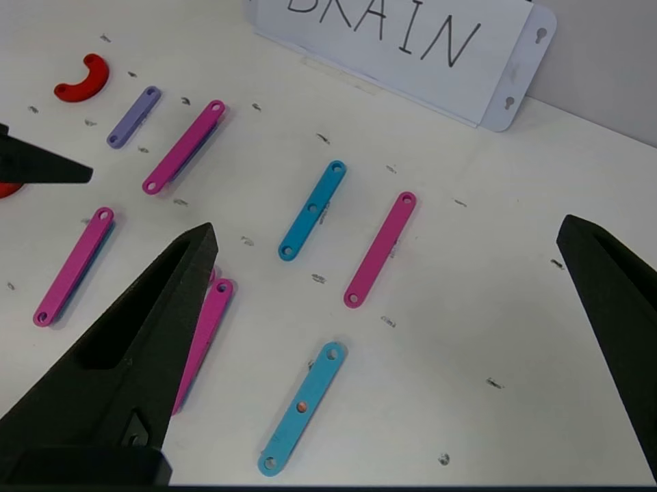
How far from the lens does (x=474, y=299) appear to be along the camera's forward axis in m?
0.399

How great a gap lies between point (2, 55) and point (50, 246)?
294 millimetres

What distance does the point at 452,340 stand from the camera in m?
0.388

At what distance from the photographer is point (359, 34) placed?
481 millimetres

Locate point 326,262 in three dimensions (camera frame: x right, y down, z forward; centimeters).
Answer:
(-0.2, 1.5, 43.0)

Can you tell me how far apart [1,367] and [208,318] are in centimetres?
20.5

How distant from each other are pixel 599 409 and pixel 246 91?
0.476m

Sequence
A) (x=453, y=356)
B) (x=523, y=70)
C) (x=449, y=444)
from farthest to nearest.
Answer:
1. (x=523, y=70)
2. (x=453, y=356)
3. (x=449, y=444)

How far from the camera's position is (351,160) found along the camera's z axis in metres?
0.469

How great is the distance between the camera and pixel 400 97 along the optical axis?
491 mm

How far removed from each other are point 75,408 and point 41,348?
0.425 meters

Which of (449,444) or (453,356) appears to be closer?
(449,444)

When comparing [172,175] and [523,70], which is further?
[172,175]

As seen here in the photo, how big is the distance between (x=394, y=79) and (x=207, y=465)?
1.380 feet

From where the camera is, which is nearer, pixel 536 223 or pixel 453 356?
pixel 453 356

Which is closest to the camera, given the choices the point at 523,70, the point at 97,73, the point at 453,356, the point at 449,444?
the point at 449,444

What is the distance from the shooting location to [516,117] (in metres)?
0.463

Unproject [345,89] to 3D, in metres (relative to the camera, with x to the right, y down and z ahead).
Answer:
(0.019, -0.176, 0.503)

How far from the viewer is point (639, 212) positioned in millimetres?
410

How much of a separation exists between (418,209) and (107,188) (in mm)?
331

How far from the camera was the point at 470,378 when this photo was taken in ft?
1.229

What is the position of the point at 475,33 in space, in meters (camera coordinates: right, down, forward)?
(0.140, -0.202, 0.417)

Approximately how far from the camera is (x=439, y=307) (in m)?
0.400
